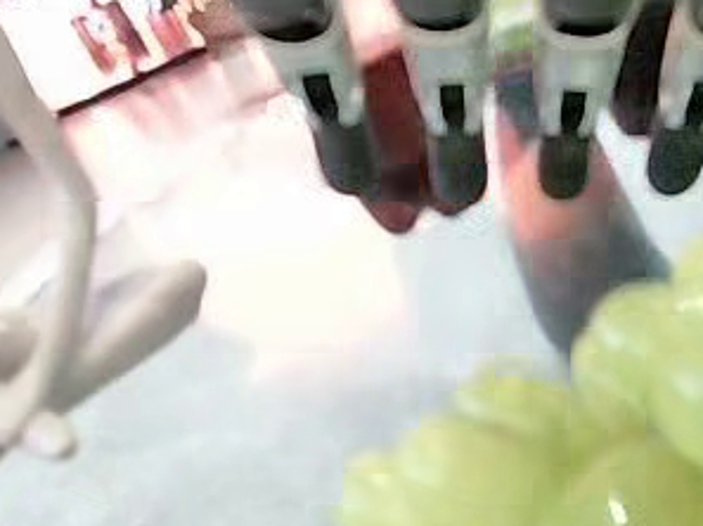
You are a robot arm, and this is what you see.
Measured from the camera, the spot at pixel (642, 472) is 0.10 m away.
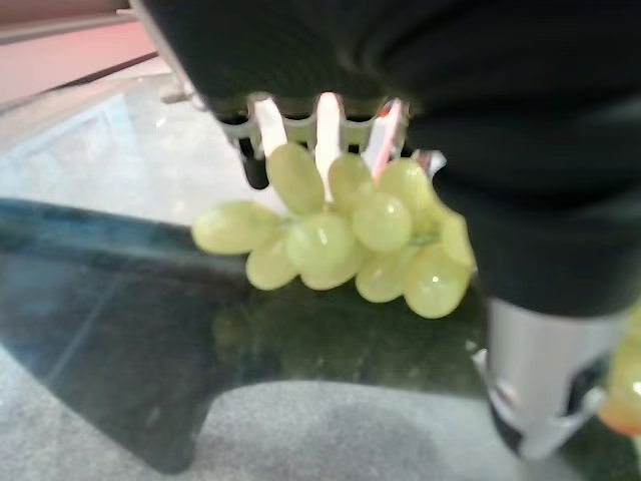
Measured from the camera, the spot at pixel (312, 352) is 0.13 m away.
